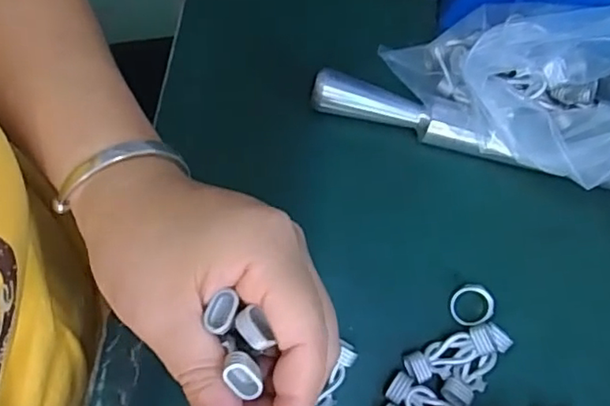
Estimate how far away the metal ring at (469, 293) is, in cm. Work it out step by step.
Opposite edges: (448, 306), (494, 306)
Actual size ≈ 2.4 cm
Size in pixels = 494 - 448 = 46 px
Focal length ≈ 580 px
Distance = focal length · actual size / size in pixels = 580 · 2.4 / 46 = 30.3 cm
